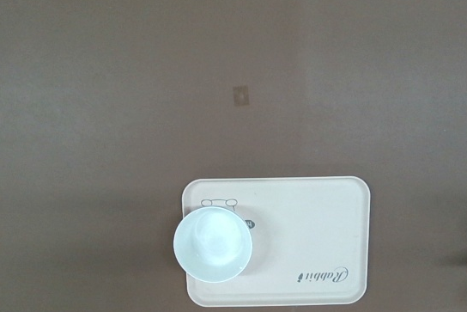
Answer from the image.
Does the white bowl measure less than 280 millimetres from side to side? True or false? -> true
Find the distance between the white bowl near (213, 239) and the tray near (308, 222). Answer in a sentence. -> A string stretched from the white bowl near (213, 239) to the tray near (308, 222) would measure 160 millimetres.
